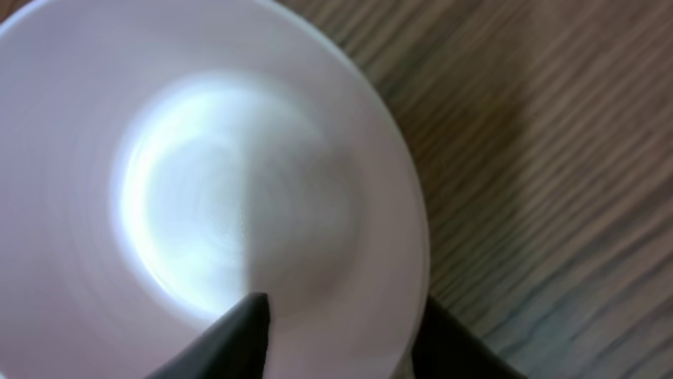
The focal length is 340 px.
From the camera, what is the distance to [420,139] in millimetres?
115

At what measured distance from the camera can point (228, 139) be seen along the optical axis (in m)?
0.115

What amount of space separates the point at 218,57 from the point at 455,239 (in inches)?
3.89

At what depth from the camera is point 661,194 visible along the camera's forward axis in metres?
0.108

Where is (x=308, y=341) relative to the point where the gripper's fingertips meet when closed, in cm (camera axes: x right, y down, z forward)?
(-0.9, 2.1, 3.0)

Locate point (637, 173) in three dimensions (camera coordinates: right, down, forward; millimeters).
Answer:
(97, -5, 108)

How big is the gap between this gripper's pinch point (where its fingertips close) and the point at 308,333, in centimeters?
3.6

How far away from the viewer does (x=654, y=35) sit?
0.102 m

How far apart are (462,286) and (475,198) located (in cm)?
3.2

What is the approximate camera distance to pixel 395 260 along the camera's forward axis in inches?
4.45

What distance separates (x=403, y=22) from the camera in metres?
0.110

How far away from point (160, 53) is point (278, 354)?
11.3 centimetres

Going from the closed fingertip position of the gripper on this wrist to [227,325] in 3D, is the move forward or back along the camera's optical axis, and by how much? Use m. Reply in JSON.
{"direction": "back", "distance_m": 0.023}

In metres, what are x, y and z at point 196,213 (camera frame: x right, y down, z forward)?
(-0.049, 0.009, 0.121)

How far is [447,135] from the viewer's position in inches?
4.46

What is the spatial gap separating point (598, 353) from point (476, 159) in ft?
0.264

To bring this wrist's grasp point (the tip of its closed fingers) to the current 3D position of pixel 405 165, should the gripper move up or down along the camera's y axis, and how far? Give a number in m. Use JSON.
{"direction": "up", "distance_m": 0.042}

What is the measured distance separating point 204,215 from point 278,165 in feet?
0.107

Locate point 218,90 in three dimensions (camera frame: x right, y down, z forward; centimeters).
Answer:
(-3.7, -3.2, 11.1)

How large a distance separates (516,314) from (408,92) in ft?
0.283

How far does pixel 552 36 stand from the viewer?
0.105 metres

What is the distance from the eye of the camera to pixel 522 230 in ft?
0.377
